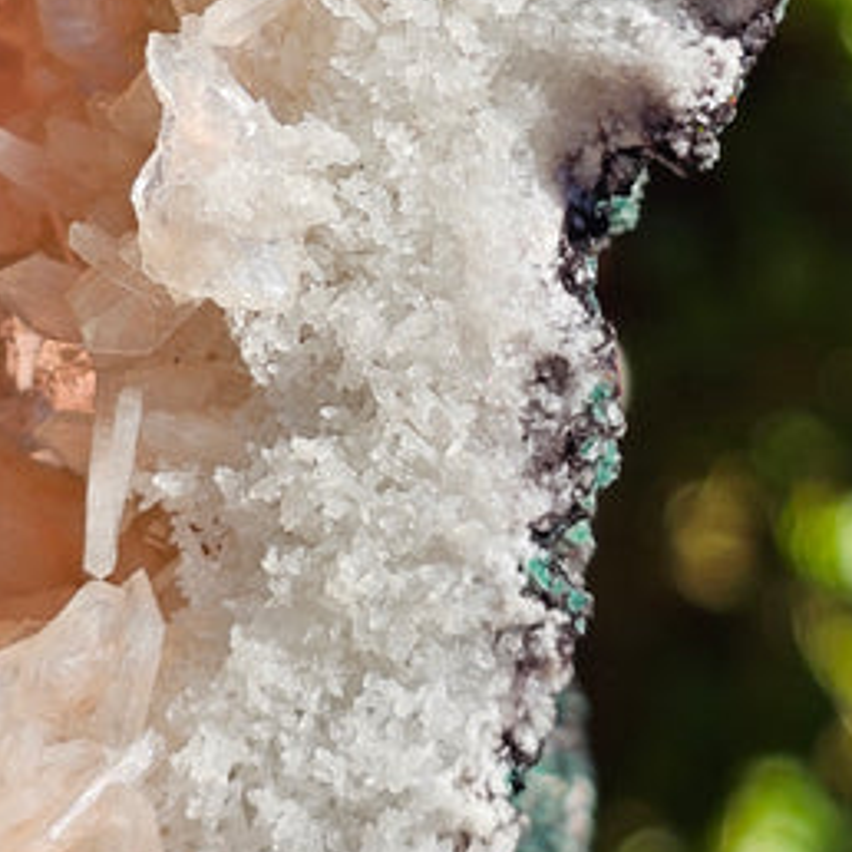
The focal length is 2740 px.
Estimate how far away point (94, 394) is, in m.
0.184
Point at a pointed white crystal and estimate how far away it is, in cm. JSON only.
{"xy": [110, 477], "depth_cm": 18.0}
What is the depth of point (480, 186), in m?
0.175
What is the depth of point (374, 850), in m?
0.173
